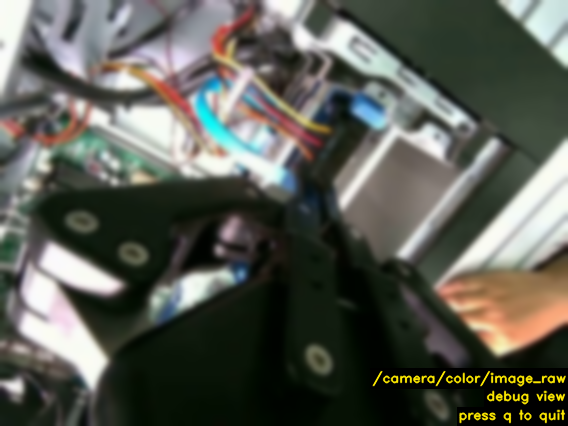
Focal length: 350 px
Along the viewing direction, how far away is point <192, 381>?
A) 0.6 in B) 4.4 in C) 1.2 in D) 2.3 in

D

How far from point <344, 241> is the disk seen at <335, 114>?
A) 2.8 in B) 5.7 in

A

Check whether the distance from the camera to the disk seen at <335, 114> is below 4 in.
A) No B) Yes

A

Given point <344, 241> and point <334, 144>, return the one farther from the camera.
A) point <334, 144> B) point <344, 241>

A

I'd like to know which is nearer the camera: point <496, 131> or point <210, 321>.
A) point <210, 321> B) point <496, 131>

A

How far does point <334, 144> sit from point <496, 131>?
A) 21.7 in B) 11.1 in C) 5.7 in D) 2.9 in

D

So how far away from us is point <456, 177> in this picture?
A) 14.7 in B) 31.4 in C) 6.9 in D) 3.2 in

C

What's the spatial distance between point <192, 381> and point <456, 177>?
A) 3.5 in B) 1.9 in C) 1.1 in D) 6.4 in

D

